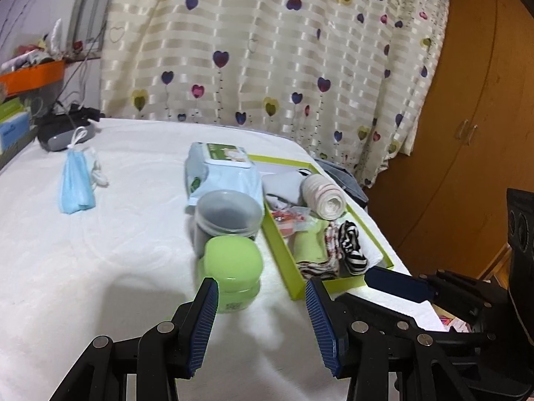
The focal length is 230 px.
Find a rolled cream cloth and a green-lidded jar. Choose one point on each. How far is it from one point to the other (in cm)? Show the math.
Rolled cream cloth: at (323, 195), depth ~ 28.5 cm
Green-lidded jar: at (233, 273), depth ~ 17.3 cm
Gap across the image ~ 12.6 cm
Depth gap = 28.5 - 17.3 = 11.2 cm
Straight-line distance = sqrt(gap across the image**2 + depth gap**2) = sqrt(12.6**2 + 11.2**2) = 16.9 cm
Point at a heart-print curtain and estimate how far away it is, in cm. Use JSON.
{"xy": [279, 54], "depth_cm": 64.6}
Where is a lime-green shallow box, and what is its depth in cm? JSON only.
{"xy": [287, 269], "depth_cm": 24.6}
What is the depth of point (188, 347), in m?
0.070
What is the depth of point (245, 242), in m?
0.198
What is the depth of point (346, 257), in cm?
25.9
